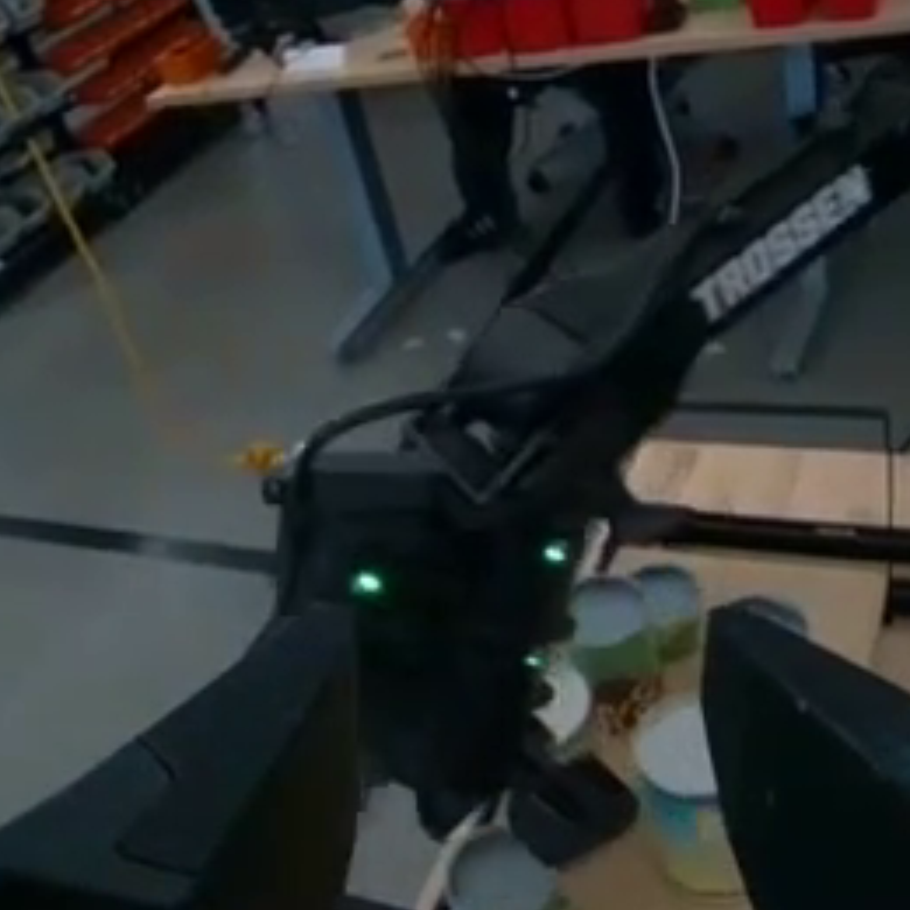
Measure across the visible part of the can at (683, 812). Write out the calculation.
True span ≈ 10.5 cm
Opposite edges: (658, 705), (702, 892)
Span in the image = sqrt((702 - 658)^2 + (892 - 705)^2) = 192 px
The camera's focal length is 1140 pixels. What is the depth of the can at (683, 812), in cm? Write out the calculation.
Distance = focal length * true span / span in the image = 1140 * 10.5 / 192 = 62.3 cm
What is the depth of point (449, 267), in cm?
344.2
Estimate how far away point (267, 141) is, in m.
4.776
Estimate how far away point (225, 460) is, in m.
2.864
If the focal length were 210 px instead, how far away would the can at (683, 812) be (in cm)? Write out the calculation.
Distance = focal length * true span / span in the image = 210 * 10.5 / 192 = 11.5 cm
